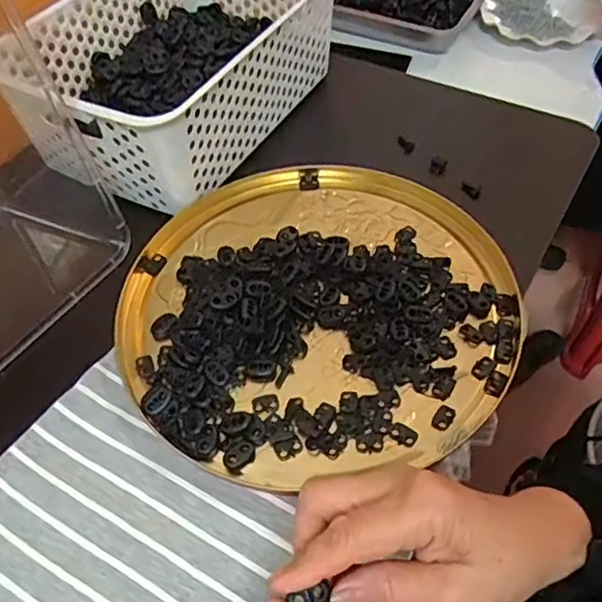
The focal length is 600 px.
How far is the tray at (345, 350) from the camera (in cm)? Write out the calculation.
Edges: (115, 330), (525, 330)
True size ≈ 31.4 cm
Size in pixels = 525 - 115 = 410 px
Depth = focal length × true size / size in pixels = 600 × 31.4 / 410 = 46.0 cm
